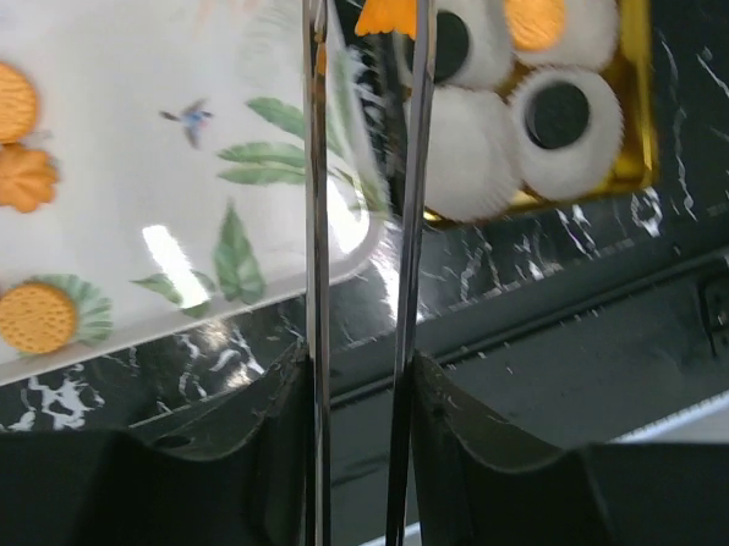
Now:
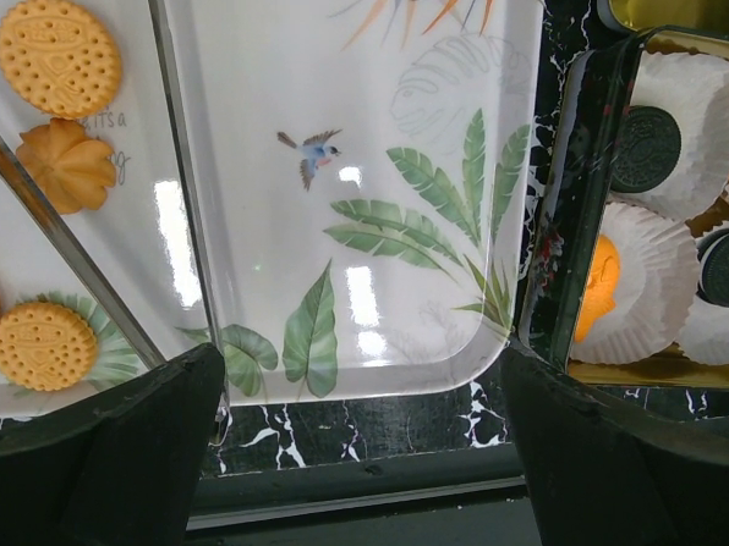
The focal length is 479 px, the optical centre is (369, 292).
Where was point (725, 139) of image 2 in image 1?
[501, 17]
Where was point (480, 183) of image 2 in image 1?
[327, 108]
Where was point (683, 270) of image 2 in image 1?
[503, 124]
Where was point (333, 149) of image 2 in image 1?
[205, 113]
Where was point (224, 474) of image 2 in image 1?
[205, 397]
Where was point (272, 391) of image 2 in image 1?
[215, 311]
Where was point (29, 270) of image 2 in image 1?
[13, 263]
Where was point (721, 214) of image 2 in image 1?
[524, 75]
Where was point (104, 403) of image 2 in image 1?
on the gripper
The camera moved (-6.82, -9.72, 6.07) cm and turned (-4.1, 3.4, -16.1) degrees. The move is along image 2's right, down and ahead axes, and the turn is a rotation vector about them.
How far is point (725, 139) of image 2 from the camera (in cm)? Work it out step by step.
In image 1: (501, 17)
Lens distortion: small
With the camera's turn undone = (501, 17) rotated by (4.1, -3.4, 16.1) degrees = (553, 21)
Disparity in x = 553 - 725 = -172 px
Pixels from centre = 553 - 369 = 184 px
Depth = (focal length · move right - pixels from centre · move ahead) / disparity = (479 · (-6.82) - 184 · 6.07) / (-172) = (-3266.78 - 1116.88) / (-172) = -4383.66 / (-172) = 25.5 cm
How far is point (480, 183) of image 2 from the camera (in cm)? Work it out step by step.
In image 1: (327, 108)
Lens distortion: small
With the camera's turn undone = (327, 108) rotated by (4.1, -3.4, 16.1) degrees = (356, 58)
Disparity in y = 58 - 183 = -125 px
Pixels from centre = 58 - 292 = -234 px
Depth = (focal length · move down - pixels from centre · move ahead) / disparity = (479 · (-9.72) - (-234) · 6.07) / (-125) = (-4655.88 - (-1420.38)) / (-125) = -3235.5 / (-125) = 25.9 cm
